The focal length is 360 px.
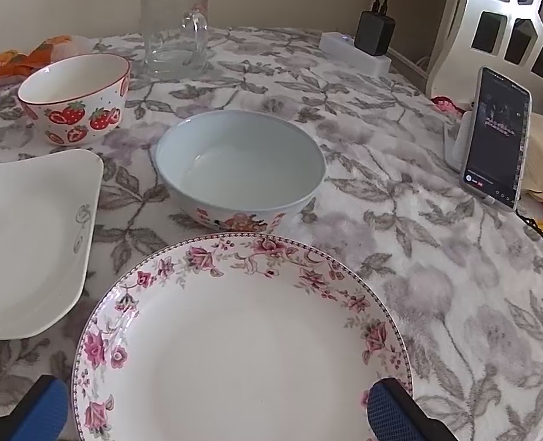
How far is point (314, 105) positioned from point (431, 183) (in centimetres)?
15.7

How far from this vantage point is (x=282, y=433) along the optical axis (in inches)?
6.55

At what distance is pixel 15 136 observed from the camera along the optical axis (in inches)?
12.25

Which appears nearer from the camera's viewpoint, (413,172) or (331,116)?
(413,172)

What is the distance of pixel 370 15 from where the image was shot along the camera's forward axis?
1.510ft

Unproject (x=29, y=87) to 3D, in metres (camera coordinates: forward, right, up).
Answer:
(0.284, -0.231, 0.144)

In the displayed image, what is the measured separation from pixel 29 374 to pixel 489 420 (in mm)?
301

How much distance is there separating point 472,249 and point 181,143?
26.1 centimetres

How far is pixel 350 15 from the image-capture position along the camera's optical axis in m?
0.66

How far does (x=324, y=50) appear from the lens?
0.55 meters

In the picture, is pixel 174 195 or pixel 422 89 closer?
pixel 174 195

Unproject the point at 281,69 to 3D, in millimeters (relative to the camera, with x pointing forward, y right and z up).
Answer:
(465, 19, 207)

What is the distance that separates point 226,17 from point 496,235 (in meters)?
0.57

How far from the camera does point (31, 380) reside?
6.25 inches

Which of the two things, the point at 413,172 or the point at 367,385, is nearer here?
the point at 367,385

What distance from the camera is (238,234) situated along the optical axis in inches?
8.63

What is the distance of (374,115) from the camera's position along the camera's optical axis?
0.41 meters

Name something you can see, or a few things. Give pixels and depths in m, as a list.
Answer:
- phone (499,138): 0.338 m
- pale blue bowl (240,166): 0.271 m
- flowered plate (244,387): 0.180 m
